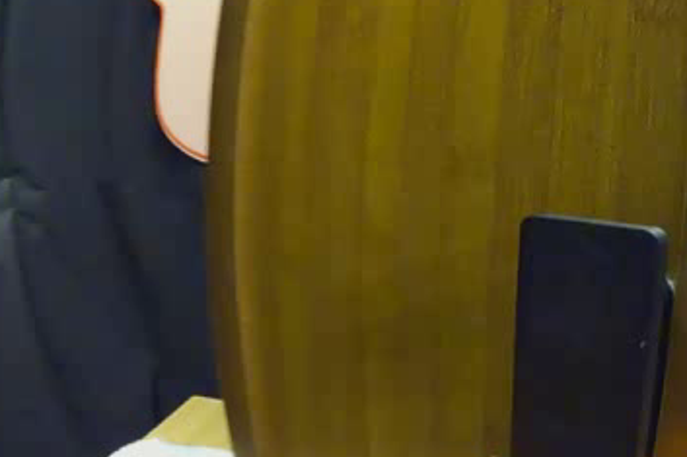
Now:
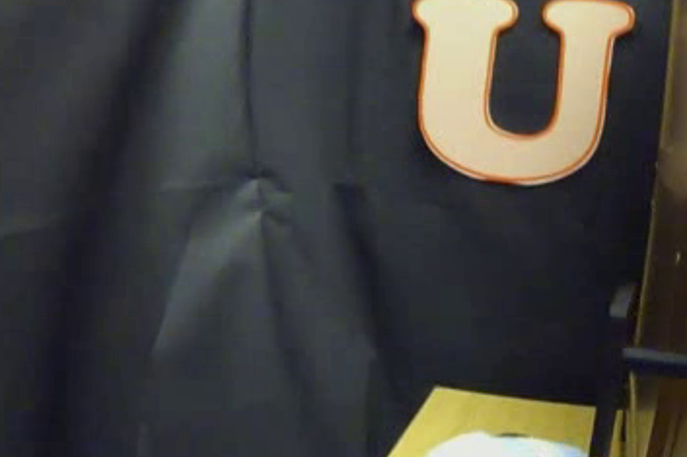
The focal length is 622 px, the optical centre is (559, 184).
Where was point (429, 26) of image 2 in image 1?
[164, 6]
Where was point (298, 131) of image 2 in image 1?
[49, 125]
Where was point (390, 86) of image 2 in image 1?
[134, 73]
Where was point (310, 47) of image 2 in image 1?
[62, 38]
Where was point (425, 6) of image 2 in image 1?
out of view
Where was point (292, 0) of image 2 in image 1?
out of view
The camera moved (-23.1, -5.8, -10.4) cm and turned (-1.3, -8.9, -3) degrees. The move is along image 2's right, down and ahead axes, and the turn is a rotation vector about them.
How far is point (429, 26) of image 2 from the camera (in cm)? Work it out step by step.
Same point in image 1: (164, 6)
Lens distortion: too large to triangulate
Depth by eye ≈ 90.8 cm
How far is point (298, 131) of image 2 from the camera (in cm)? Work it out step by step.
Same point in image 1: (49, 125)
Lens distortion: too large to triangulate
Depth by eye ≈ 91.1 cm
